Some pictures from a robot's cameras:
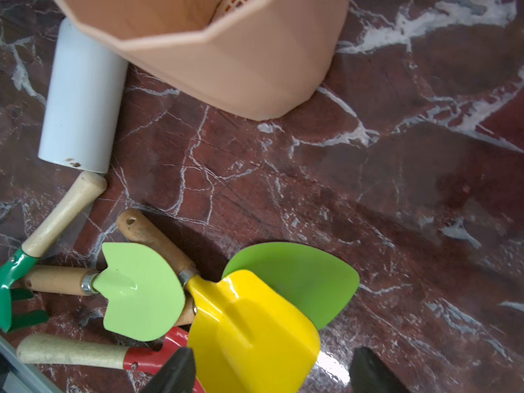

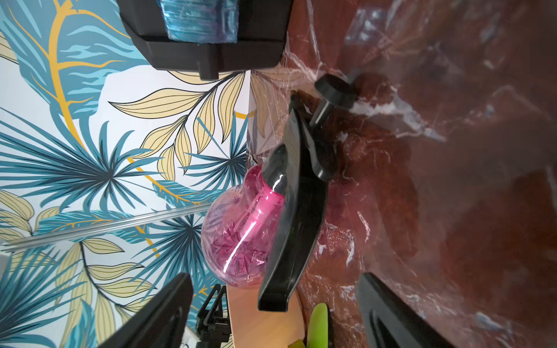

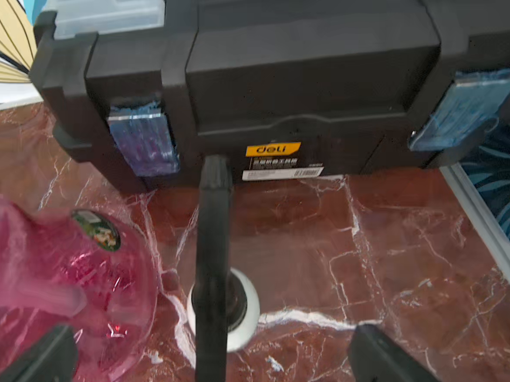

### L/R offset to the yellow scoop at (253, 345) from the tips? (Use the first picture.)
0.5 in left

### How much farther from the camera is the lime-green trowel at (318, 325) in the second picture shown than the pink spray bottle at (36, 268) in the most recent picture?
4.7 in

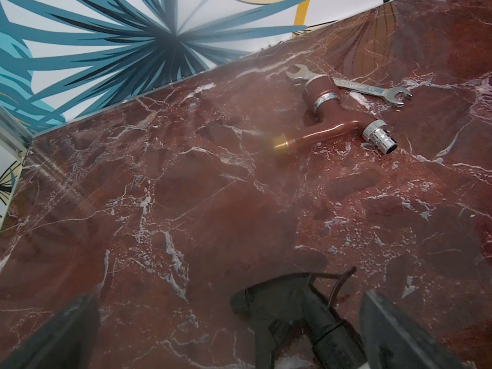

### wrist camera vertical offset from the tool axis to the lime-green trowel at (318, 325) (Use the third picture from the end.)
8.3 in down

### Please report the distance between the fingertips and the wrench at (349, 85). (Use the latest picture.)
Around 12.2 in

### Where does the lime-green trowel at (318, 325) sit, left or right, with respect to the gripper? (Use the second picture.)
Right

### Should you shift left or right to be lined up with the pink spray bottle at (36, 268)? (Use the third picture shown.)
Left

